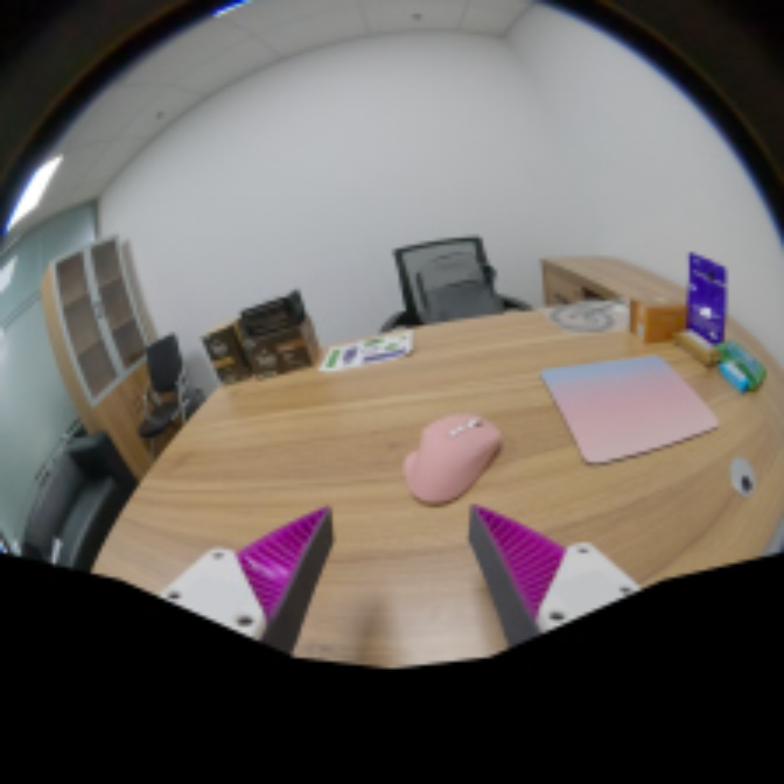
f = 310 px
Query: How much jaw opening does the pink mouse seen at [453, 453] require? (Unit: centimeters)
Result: 6.8cm
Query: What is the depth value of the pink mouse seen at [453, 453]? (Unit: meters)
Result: 0.293m
